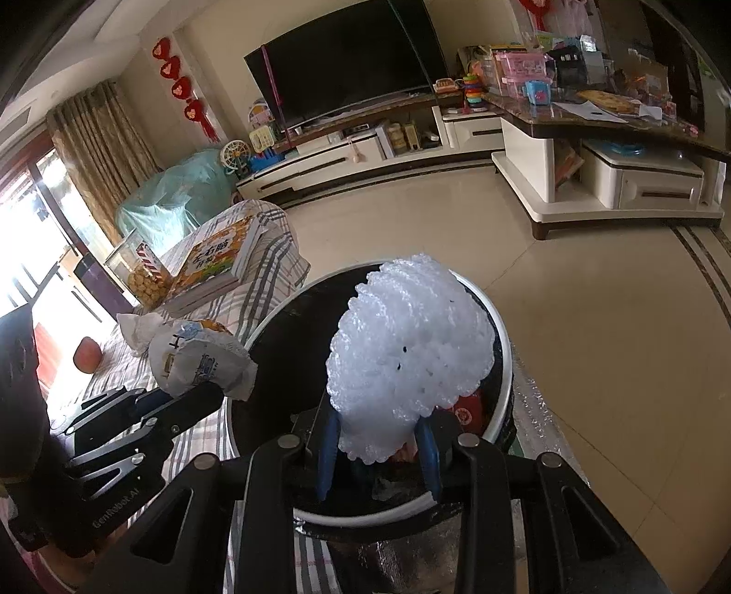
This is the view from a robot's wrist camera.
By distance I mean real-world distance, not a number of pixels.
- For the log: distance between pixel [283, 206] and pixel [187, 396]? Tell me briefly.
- Around 201.1 cm, point to point.
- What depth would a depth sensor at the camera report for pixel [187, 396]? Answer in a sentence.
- The camera is 12.5 cm from pixel [187, 396].
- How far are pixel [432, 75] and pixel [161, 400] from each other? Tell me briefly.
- Roughly 183.0 cm.
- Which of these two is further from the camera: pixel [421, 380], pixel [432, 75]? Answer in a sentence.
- Pixel [432, 75] is further.
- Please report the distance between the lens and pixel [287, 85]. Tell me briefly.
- Roughly 142.4 cm from the viewpoint.
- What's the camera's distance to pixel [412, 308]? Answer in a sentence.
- That's 9.4 cm.
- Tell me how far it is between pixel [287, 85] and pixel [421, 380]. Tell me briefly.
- Around 201.5 cm, point to point.
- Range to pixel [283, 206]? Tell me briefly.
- 193.8 cm or so.
